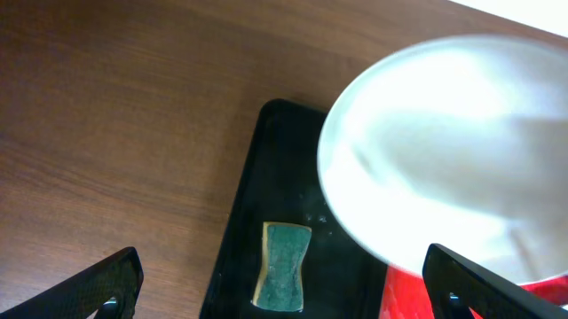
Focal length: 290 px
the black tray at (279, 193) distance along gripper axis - 23.2 cm
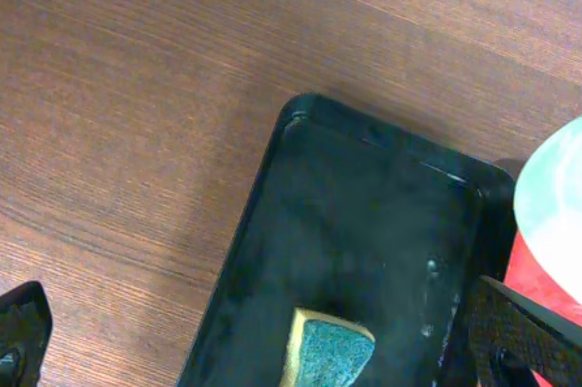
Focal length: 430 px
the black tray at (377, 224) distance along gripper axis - 20.2 cm
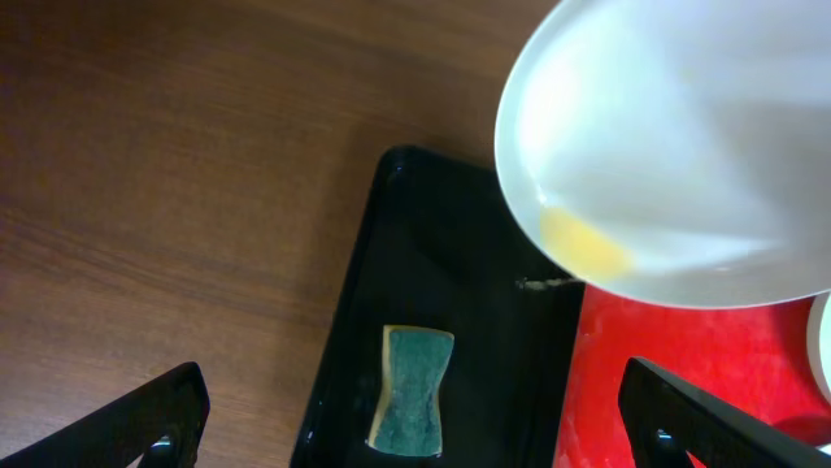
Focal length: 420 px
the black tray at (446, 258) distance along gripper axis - 24.9 cm
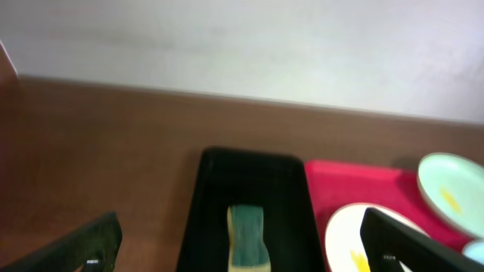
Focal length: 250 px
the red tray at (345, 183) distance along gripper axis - 31.9 cm
